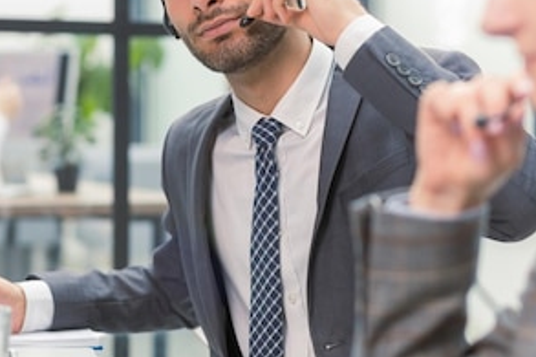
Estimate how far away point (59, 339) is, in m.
1.914
